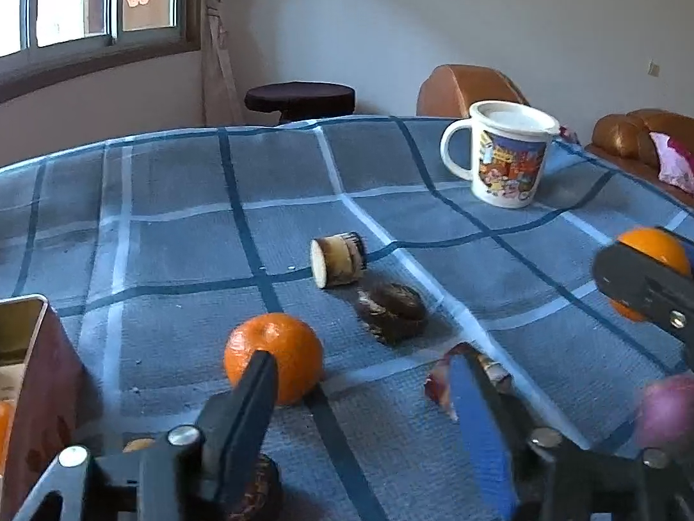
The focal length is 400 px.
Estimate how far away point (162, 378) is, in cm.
18.3
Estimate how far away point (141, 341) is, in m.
0.201
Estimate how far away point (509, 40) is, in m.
2.070
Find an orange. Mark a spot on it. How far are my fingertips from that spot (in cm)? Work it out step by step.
Where the fingertips would meet: pixel (360, 360), depth ≈ 13.1 cm
Orange: pixel (280, 334), depth ≈ 17.7 cm
Forward = object depth - fingertip depth = 17.7 - 13.1 = 4.6 cm
Right of the fingertips ≈ -3.7 cm
Down from the fingertips ≈ 0.1 cm
Total distance = sqrt(forward^2 + right^2 + down^2) = sqrt(4.6^2 + (-3.7)^2 + 0.1^2) = 5.9 cm
